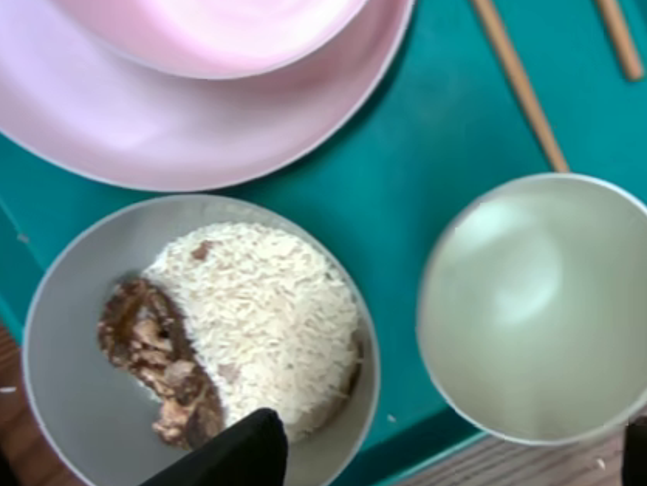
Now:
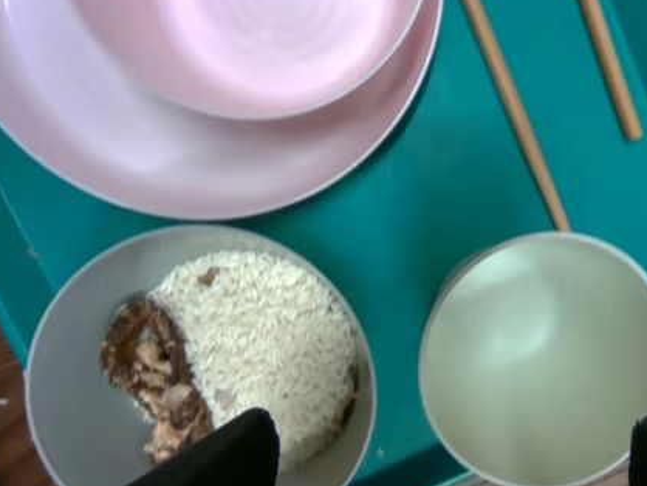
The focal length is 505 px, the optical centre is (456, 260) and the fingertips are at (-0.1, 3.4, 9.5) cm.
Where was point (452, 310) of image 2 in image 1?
[452, 267]
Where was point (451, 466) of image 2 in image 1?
[463, 428]
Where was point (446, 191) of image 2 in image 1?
[439, 144]
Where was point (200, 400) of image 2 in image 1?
[204, 375]
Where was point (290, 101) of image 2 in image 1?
[267, 59]
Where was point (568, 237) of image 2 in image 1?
[566, 178]
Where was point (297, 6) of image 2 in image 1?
out of view
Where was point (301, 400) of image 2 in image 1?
[305, 369]
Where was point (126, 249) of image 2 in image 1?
[114, 224]
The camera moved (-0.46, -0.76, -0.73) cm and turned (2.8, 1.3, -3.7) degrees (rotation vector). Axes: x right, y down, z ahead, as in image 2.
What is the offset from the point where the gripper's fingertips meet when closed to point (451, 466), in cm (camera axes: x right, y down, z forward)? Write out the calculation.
Same point in image 1: (463, 428)
Lens distortion: small
Corrected for the turn = (463, 428) rotated by (-2.8, -1.3, 3.7) degrees = (440, 456)
Disparity in x = 440 - 451 = -11 px
Pixels from centre = 440 - 456 = -16 px
Depth = (focal length × move right - pixels from centre × move ahead) / disparity = (505 × (-0.46) - (-16) × (-0.73)) / (-11) = (-232.3 - 11.68) / (-11) = -243.98 / (-11) = 22.2 cm
Right of the camera = (x - centre x) × depth / focal length = (451 - 456) × 22.2 / 505 = -0.2 cm
Down from the camera = (y - centre y) × depth / focal length = (466 - 260) × 22.2 / 505 = 9.1 cm
Offset = (right, down, depth) - fingertips = (-0.2, 9.1, 22.2) - (-0.1, 3.4, 9.5) = (-0.1, 5.7, 12.7) cm
Between the fingers? no
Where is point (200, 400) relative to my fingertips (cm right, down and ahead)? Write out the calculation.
Same point in image 1: (204, 375)
Lens distortion: small
Corrected for the turn = (204, 375) rotated by (-2.8, -1.3, 3.7) degrees = (179, 385)
Disparity in x = 179 - 200 = -21 px
Pixels from centre = 179 - 456 = -277 px
Depth = (focal length × move right - pixels from centre × move ahead) / disparity = (505 × (-0.46) - (-277) × (-0.73)) / (-21) = (-232.3 - 202.21) / (-21) = -434.51 / (-21) = 20.7 cm
Right of the camera = (x - centre x) × depth / focal length = (200 - 456) × 20.7 / 505 = -10.5 cm
Down from the camera = (y - centre y) × depth / focal length = (400 - 260) × 20.7 / 505 = 5.7 cm
Offset = (right, down, depth) - fingertips = (-10.5, 5.7, 20.7) - (-0.1, 3.4, 9.5) = (-10.4, 2.3, 11.2) cm
Between the fingers? no
